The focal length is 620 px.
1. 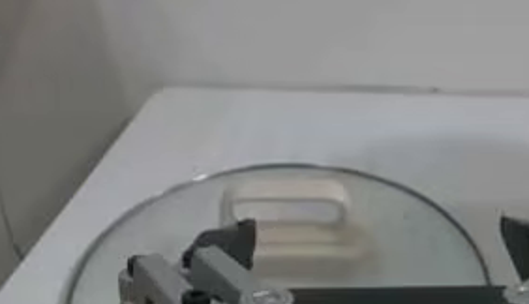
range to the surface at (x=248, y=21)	721 millimetres.
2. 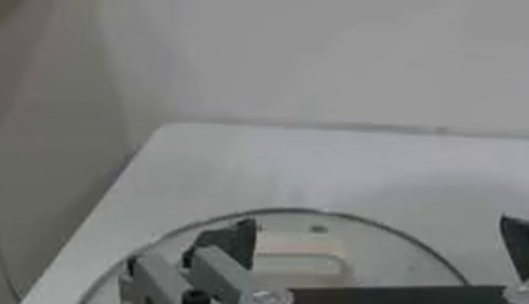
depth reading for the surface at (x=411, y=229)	537 millimetres.
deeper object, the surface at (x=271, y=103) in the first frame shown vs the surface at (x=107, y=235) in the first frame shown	The surface at (x=271, y=103) in the first frame shown.
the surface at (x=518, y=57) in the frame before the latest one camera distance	688 millimetres.
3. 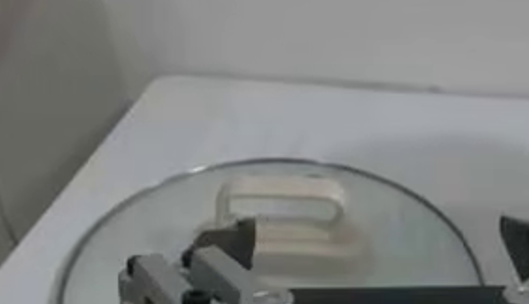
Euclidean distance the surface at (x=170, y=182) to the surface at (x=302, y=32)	267 millimetres.
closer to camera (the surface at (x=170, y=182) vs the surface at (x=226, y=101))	The surface at (x=170, y=182).
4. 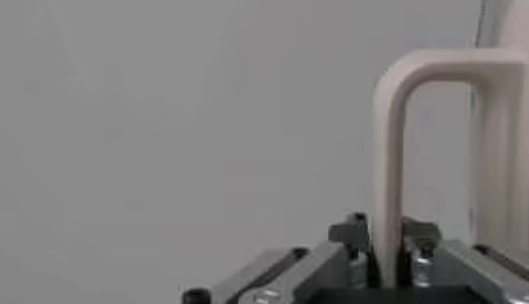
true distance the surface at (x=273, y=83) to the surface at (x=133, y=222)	189 millimetres.
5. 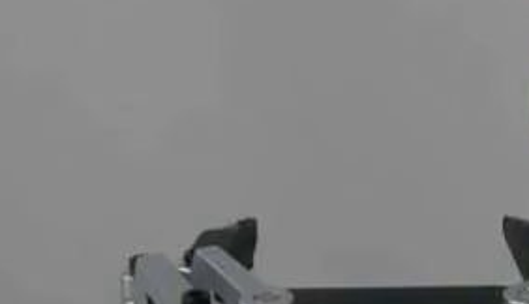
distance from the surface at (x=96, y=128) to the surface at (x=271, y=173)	183 millimetres.
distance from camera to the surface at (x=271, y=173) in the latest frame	655 millimetres.
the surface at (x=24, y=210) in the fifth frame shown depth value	684 millimetres.
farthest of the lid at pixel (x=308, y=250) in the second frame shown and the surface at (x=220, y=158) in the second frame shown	The surface at (x=220, y=158) in the second frame shown.
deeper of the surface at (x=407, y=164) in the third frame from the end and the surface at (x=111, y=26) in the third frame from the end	The surface at (x=111, y=26) in the third frame from the end.
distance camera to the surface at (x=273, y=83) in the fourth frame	564 millimetres.
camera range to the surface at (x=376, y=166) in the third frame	568 millimetres.
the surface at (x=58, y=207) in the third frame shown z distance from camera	515 millimetres.
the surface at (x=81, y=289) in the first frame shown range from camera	439 millimetres.
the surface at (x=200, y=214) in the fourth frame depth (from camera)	612 millimetres.
